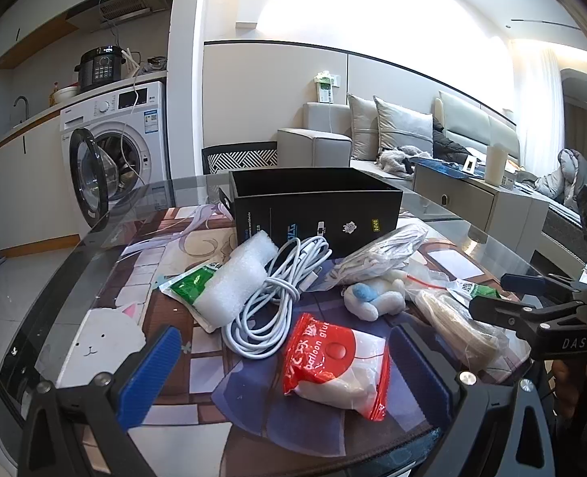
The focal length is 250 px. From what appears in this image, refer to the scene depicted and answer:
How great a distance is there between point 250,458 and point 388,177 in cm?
123.7

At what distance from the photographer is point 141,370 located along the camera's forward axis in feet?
0.215

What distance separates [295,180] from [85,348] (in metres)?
0.306

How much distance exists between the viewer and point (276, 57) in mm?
1389

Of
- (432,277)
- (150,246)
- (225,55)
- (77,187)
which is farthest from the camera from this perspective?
(225,55)

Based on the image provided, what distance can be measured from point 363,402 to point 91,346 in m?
0.196

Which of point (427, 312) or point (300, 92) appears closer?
point (427, 312)

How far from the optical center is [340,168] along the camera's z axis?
1.114 ft

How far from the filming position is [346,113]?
1.554 meters

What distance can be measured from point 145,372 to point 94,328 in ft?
0.466

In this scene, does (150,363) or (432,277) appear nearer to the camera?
(150,363)

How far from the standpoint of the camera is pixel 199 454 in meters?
0.083

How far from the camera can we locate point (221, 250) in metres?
0.269

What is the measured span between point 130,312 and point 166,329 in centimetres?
11.7

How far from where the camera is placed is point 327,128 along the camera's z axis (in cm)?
157.5

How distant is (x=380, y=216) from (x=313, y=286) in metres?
0.113

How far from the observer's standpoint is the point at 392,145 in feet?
4.462

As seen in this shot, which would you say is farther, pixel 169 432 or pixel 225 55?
pixel 225 55

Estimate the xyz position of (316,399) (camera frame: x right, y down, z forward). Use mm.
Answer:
(13, 88, 115)

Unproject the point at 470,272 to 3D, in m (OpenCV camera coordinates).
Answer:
(0.213, 0.037, 0.241)

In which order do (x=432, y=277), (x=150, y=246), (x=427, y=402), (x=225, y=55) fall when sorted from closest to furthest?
1. (x=427, y=402)
2. (x=432, y=277)
3. (x=150, y=246)
4. (x=225, y=55)

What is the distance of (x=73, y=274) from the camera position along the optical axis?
214 mm

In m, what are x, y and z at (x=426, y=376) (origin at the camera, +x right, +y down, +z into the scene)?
(0.046, 0.046, 0.066)
